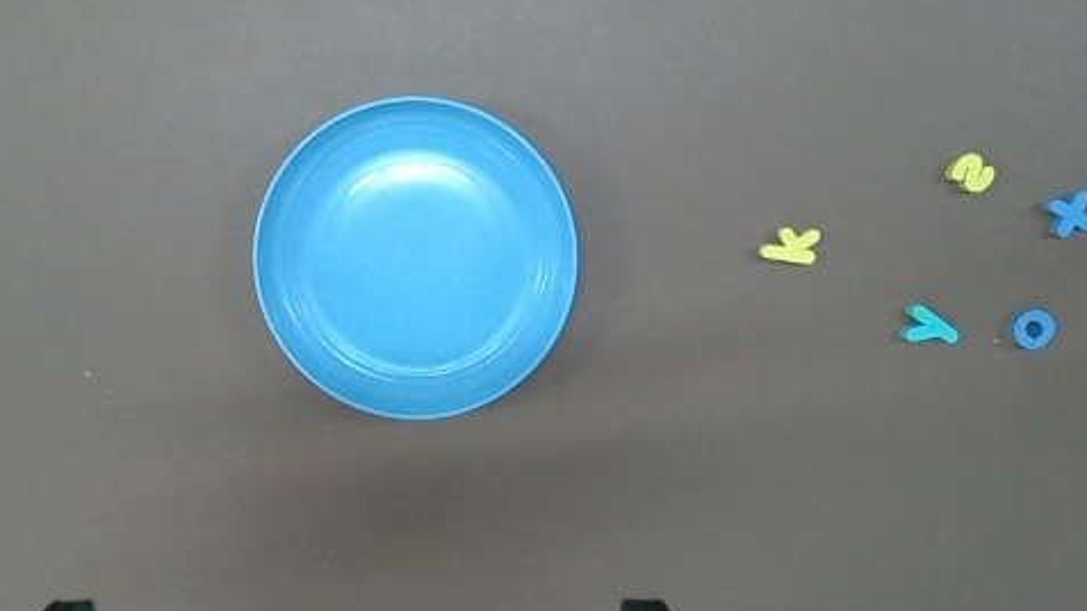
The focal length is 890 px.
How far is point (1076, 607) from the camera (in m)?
0.575
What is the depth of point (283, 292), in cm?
54.9
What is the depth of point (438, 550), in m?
0.585
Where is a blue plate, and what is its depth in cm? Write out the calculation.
Position in the image: (413, 240)
Opposite edges: (343, 114), (487, 402)
Span in pixels = √((487 − 343)² + (402 − 114)²) = 322 px
Real span ≈ 19.6 cm
Distance = focal length × real span ÷ span in pixels = 890 × 19.6 ÷ 322 = 54.2 cm
